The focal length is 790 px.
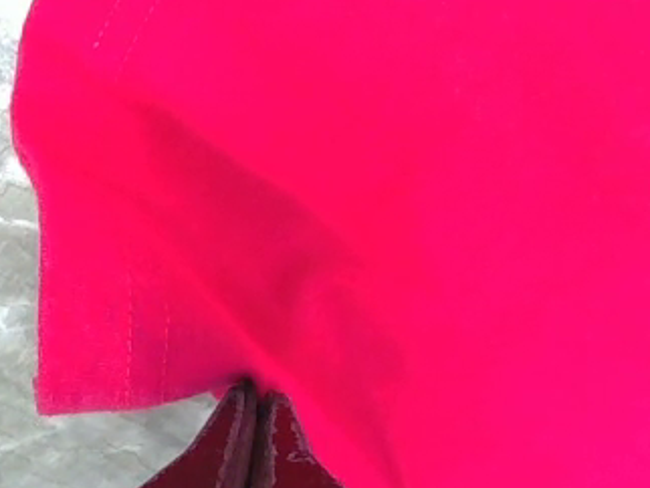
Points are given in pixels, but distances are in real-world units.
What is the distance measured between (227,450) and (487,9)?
0.372ft

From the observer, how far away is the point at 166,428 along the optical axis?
0.212 metres

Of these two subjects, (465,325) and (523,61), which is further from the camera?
(465,325)

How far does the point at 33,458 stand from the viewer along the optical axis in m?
0.211

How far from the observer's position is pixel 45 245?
0.184m

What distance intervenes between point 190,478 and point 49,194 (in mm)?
103

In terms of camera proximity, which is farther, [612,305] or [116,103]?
[612,305]

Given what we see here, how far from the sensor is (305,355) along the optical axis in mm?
198

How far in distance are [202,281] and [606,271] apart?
0.102 metres

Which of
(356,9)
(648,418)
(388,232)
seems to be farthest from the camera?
(648,418)

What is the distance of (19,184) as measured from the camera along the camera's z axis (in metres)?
0.179

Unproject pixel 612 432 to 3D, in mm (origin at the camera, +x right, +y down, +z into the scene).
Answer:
(83, 55, 227)

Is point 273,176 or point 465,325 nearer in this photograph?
point 273,176

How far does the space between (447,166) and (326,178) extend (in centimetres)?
2.8

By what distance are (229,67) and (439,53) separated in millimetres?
46

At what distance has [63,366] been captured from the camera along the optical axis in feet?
0.648

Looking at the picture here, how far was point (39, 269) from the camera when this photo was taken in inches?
7.41

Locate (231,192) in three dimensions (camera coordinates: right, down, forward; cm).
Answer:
(-2.2, -1.2, 18.4)

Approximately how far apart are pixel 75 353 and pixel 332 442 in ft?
0.232

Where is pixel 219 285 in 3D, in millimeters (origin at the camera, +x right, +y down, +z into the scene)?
(-25, 10, 185)

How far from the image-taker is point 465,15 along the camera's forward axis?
0.569 ft

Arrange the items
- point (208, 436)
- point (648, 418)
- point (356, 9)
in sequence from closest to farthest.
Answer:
point (208, 436) → point (356, 9) → point (648, 418)

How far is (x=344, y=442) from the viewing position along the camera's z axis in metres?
0.211
